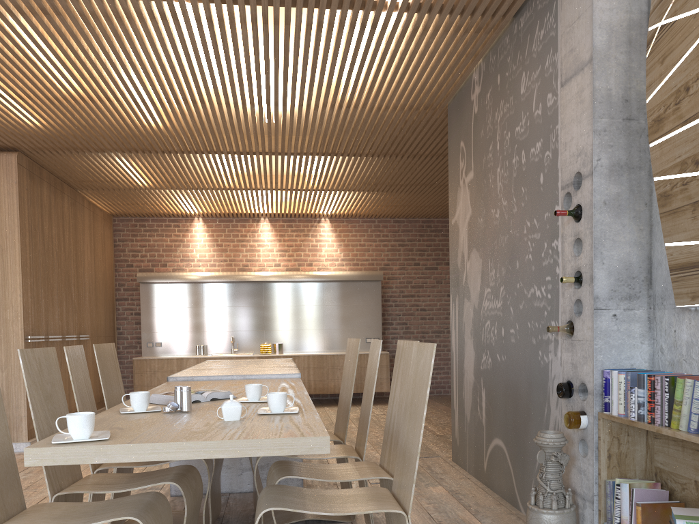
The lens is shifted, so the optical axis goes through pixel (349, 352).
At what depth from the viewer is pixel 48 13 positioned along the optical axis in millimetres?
3748

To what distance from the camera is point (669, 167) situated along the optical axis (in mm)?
2613

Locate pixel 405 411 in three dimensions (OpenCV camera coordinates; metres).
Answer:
(0.25, 0.26, 2.64)

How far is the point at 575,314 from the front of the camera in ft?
10.6

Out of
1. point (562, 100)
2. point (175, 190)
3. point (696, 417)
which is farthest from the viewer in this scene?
point (175, 190)

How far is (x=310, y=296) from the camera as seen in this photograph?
33.8ft

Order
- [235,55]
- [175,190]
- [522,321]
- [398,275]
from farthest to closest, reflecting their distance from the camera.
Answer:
[398,275] > [175,190] > [235,55] > [522,321]

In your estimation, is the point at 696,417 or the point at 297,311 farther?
the point at 297,311

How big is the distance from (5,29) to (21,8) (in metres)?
0.35

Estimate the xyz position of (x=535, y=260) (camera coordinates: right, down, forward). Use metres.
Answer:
(1.15, -0.56, 3.71)

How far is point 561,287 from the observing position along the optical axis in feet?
11.1

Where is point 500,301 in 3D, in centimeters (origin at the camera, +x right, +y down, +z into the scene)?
(108, -37, 430)

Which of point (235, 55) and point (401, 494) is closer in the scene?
point (401, 494)

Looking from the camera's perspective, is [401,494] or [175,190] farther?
[175,190]

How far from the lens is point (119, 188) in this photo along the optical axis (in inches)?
326

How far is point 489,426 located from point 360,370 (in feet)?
17.4

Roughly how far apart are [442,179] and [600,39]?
16.9 ft

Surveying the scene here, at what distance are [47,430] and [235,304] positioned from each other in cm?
752

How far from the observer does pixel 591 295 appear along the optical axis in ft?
10.0

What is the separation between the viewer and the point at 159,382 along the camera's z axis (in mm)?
9430

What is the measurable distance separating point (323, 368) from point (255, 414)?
23.3 feet

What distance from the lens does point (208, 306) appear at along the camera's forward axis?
10117 millimetres

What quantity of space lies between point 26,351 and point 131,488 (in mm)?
784
